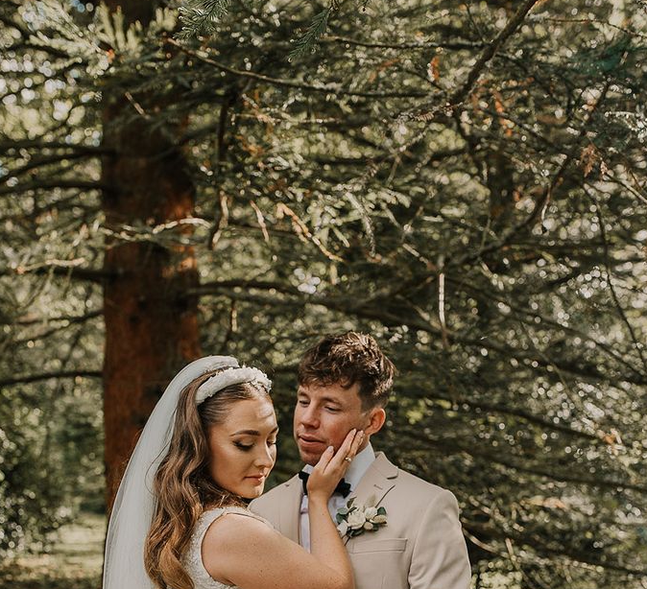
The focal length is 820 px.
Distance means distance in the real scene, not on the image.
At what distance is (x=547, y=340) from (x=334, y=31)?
259 centimetres

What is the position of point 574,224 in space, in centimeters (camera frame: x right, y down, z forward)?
(170, -47, 556)

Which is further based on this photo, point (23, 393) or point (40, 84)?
point (23, 393)

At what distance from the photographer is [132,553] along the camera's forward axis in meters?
2.72

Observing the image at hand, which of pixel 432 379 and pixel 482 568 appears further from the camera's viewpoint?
pixel 482 568

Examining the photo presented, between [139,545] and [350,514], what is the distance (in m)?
0.72

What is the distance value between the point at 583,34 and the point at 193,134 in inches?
100

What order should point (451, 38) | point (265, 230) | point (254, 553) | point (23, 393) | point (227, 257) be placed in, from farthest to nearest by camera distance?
1. point (23, 393)
2. point (227, 257)
3. point (451, 38)
4. point (265, 230)
5. point (254, 553)

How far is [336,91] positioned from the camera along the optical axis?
3442 mm

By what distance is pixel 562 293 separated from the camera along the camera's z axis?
17.3 ft

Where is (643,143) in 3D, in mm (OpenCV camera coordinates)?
(1247, -588, 3202)

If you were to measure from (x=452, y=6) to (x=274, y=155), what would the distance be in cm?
120

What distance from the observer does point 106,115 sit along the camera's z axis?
5.55 m

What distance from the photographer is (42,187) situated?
5279mm

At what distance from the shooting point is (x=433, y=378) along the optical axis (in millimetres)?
4430

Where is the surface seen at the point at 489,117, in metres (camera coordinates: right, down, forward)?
(0.72, -0.77, 3.57)

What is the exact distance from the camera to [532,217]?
388 cm

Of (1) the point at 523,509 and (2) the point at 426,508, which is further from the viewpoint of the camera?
(1) the point at 523,509

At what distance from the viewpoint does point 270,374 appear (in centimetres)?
430

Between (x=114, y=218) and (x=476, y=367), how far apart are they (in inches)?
104

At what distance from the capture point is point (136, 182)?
5642 mm

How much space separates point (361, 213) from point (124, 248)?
8.17 ft

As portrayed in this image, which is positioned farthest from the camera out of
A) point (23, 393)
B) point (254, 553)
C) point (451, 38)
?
point (23, 393)
